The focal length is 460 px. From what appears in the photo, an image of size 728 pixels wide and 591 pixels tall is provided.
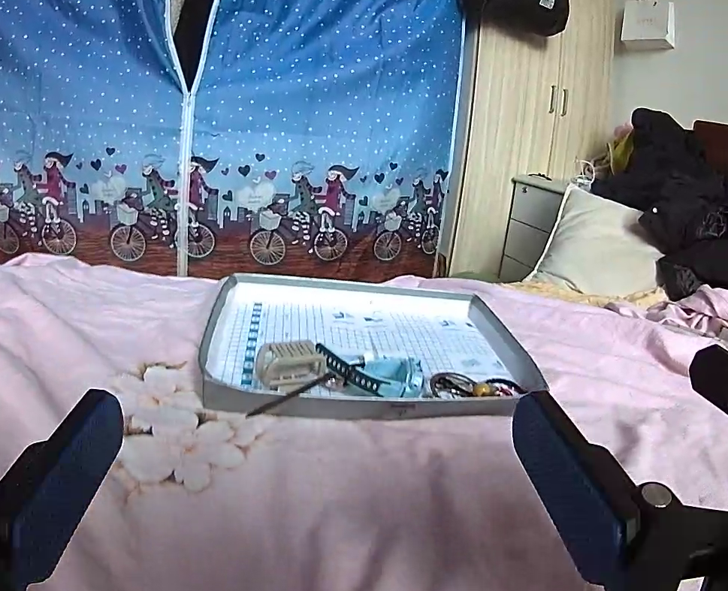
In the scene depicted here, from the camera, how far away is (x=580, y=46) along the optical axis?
54.68 inches

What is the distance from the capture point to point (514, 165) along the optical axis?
1460 mm

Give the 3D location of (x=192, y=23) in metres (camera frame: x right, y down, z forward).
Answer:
(-0.416, -0.679, 0.950)

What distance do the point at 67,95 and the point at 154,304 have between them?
2.421 feet

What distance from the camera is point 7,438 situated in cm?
25.3

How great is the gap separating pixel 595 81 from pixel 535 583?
1.756 meters

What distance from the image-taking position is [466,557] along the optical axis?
0.265 metres

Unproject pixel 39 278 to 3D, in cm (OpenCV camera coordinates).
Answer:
(-41.7, -1.5, 48.9)

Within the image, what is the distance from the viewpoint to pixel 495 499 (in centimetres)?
33.1

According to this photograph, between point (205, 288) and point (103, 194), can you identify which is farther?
point (103, 194)

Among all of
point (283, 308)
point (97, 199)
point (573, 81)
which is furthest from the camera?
point (573, 81)

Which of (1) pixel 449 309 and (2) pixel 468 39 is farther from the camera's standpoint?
(2) pixel 468 39

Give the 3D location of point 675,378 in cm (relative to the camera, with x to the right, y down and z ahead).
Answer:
(40.9, 11.4, 49.7)

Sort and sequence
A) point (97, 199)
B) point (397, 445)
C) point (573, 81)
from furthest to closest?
point (573, 81), point (97, 199), point (397, 445)

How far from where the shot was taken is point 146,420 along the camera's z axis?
0.345m

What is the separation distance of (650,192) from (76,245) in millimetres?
1498

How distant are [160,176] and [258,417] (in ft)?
2.773

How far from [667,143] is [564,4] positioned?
0.520m

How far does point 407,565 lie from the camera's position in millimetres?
247

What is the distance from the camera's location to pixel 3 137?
84.1cm

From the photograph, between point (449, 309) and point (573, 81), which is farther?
point (573, 81)

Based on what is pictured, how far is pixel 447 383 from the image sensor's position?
0.489 meters

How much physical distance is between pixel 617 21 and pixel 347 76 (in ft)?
4.094
